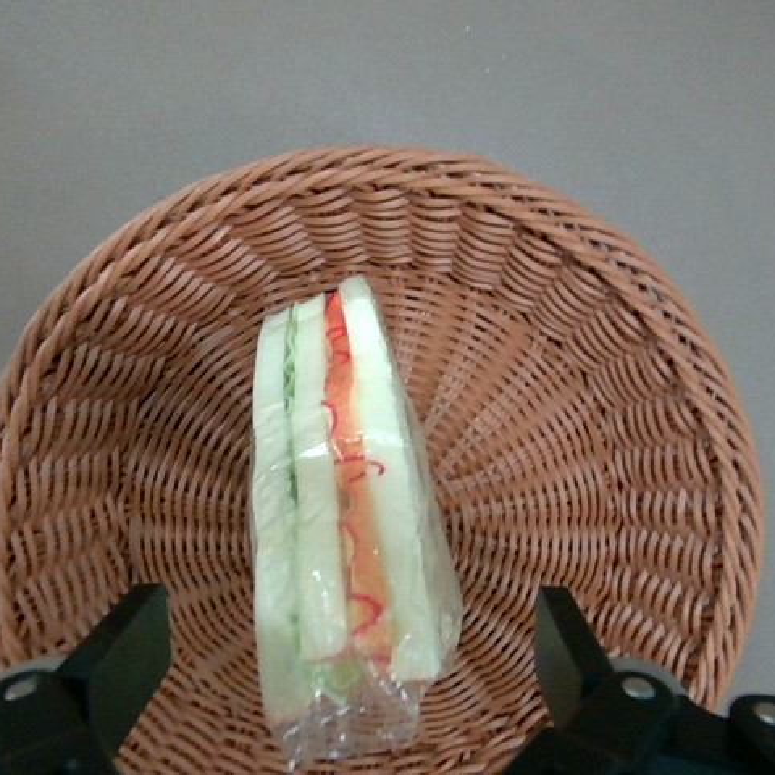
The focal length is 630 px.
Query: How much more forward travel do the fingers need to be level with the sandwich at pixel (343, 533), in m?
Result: approximately 0.014 m
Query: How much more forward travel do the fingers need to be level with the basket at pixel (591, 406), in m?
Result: approximately 0.115 m
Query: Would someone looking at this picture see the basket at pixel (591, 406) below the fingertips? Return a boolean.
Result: false
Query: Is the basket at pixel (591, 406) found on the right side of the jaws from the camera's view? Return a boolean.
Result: true
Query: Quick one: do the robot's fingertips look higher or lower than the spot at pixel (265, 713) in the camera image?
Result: higher
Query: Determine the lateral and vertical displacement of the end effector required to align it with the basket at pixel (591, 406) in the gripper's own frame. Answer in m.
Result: 0.095 m right / 0.029 m up
